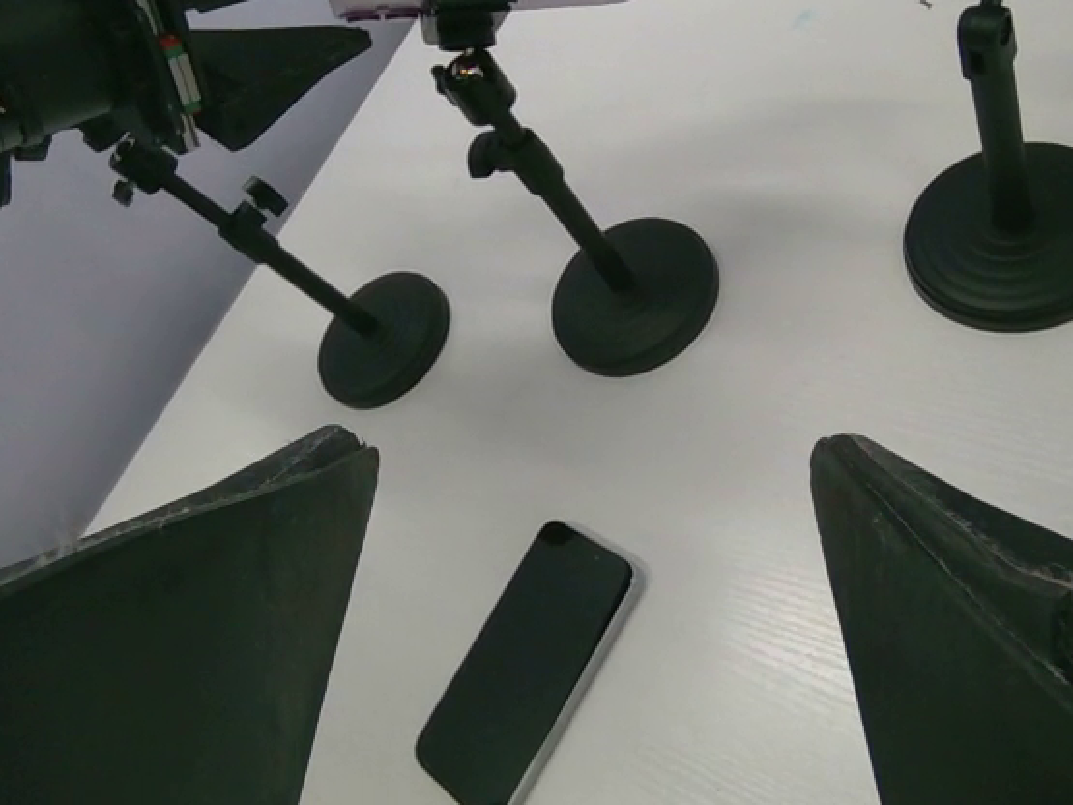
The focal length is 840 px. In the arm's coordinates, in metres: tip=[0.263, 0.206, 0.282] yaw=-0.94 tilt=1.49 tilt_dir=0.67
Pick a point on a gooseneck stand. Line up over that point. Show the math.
Gooseneck stand: at (1023, 223)
Where the gripper would land: (894, 718)
Offset right in the picture ≈ 0.110 m
Offset up in the picture ≈ 0.219 m
Picture right, in the arm's axes = (cos(yaw), sin(yaw)) = (cos(-0.94), sin(-0.94)) = (0.590, -0.808)
Picture up, in the arm's axes = (-sin(yaw), cos(yaw)) = (0.808, 0.590)
Move = offset right · picture right + offset up · picture up = 0.110 · (0.590, -0.808) + 0.219 · (0.808, 0.590) = (0.242, 0.040) m
Goal = tip + move = (0.263, 0.206) + (0.242, 0.040) = (0.505, 0.246) m
Length of the move = √(0.242² + 0.040²) = 0.245 m
Already lined up (within 0.02 m)? 0.245 ≥ 0.02, so no
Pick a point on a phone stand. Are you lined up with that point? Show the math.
Phone stand: at (637, 295)
Where the gripper would land: (894, 718)
Offset right in the picture ≈ -0.106 m
Offset up in the picture ≈ 0.250 m
Picture right, in the arm's axes = (cos(yaw), sin(yaw)) = (cos(-0.94), sin(-0.94)) = (0.590, -0.808)
Picture up, in the arm's axes = (-sin(yaw), cos(yaw)) = (0.808, 0.590)
Move = offset right · picture right + offset up · picture up = -0.106 · (0.590, -0.808) + 0.250 · (0.808, 0.590) = (0.139, 0.233) m
Goal = tip + move = (0.263, 0.206) + (0.139, 0.233) = (0.402, 0.439) m
Length of the move = √(0.139² + 0.233²) = 0.271 m
Lined up (within 0.02 m)? 0.271 ≥ 0.02, so no
